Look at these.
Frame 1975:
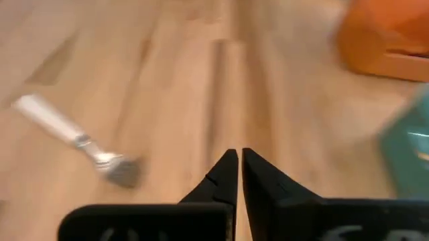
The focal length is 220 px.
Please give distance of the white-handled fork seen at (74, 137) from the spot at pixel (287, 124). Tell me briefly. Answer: Close to 24.5 cm.
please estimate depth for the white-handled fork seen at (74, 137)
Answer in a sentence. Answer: It's roughly 22.4 cm from the lens.
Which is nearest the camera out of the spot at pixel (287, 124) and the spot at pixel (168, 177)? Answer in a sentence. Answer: The spot at pixel (168, 177) is in front.
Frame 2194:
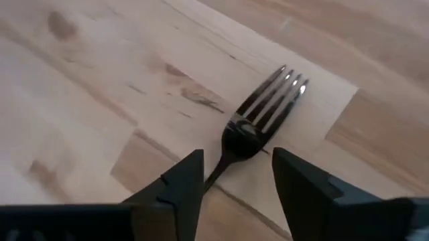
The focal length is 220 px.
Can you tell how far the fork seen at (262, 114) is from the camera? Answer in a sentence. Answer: I'd say 13.2 cm.
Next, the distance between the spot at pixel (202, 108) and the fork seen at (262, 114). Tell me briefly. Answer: About 4.3 cm apart.
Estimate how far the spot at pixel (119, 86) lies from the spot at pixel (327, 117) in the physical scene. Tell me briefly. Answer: Roughly 15.2 cm in a straight line.
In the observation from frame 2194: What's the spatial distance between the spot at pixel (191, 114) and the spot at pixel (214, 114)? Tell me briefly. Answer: 1.7 cm or so.
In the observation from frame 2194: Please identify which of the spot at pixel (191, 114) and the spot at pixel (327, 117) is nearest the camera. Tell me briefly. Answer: The spot at pixel (327, 117), it seems.
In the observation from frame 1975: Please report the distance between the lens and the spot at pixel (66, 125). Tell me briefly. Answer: 22.9 cm or so.
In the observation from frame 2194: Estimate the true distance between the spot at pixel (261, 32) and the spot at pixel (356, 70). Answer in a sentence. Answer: It comes to 6.1 cm.
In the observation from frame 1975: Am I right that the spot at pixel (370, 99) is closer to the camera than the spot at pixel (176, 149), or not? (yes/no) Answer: No.
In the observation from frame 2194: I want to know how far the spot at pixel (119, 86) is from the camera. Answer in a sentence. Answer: The depth is 17.2 cm.
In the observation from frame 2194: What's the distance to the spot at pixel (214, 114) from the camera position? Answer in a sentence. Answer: It's about 14.8 cm away.
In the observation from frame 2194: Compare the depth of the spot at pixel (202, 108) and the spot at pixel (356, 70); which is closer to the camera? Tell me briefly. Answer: The spot at pixel (356, 70).
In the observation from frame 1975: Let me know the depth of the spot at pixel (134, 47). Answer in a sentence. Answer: I'd say 31.1 cm.
